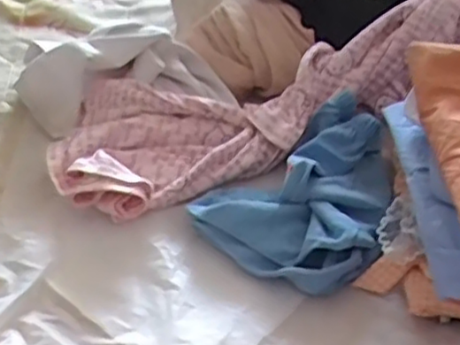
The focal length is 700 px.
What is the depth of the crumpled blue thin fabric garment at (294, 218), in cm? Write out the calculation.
Endpoints: (212, 244), (380, 120)
Actual span ≈ 23.2 cm
Span in the image = √((380 − 212)² + (244 − 120)²) = 209 px
Depth = focal length × actual span ÷ span in the image = 700 × 23.2 ÷ 209 = 77.7 cm
